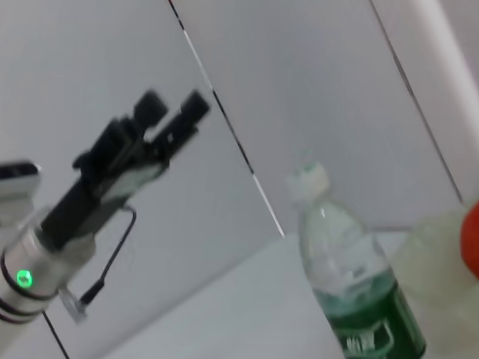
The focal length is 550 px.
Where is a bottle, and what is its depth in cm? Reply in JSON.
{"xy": [349, 274], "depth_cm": 38.7}
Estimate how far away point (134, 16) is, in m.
0.94
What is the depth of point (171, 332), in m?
0.78
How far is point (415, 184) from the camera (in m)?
0.71
